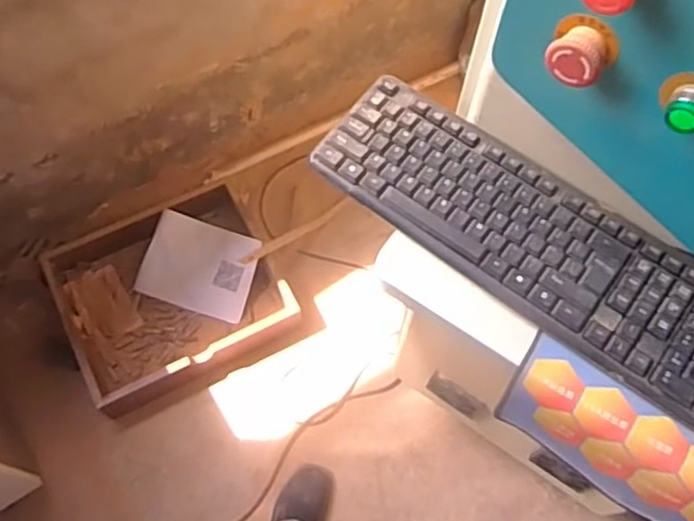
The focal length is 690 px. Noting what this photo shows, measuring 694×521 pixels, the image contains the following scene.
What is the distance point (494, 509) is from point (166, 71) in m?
1.162

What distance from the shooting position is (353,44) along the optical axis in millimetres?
1785

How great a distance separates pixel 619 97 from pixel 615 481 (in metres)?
0.320

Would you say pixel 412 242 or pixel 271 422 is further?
pixel 271 422

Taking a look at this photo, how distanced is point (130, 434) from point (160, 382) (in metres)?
0.128

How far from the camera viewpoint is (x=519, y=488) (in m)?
1.474

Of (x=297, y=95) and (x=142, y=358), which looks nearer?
(x=142, y=358)

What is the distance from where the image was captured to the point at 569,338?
574mm

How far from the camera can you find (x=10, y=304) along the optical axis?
161.2 centimetres

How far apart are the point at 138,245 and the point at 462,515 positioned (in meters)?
0.952

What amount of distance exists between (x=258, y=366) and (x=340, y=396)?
7.96 inches

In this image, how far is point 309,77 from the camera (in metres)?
1.781

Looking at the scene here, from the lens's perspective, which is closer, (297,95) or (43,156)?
(43,156)

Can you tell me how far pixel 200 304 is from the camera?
1.607 metres

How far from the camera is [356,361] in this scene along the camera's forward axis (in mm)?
1602

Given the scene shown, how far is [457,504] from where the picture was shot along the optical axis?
1463 millimetres

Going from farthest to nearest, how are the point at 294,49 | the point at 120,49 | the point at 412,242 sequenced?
the point at 294,49, the point at 120,49, the point at 412,242

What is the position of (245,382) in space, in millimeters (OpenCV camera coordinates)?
(-231, 276, 1553)

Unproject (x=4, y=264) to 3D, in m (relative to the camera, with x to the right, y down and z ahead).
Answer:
(-0.792, 0.010, 1.585)

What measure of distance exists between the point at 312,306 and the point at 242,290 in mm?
183

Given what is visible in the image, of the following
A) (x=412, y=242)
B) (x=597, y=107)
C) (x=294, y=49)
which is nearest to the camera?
(x=597, y=107)

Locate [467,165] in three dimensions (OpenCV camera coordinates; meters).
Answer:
(0.111, -0.088, 0.632)

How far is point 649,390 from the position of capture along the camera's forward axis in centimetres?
55.5
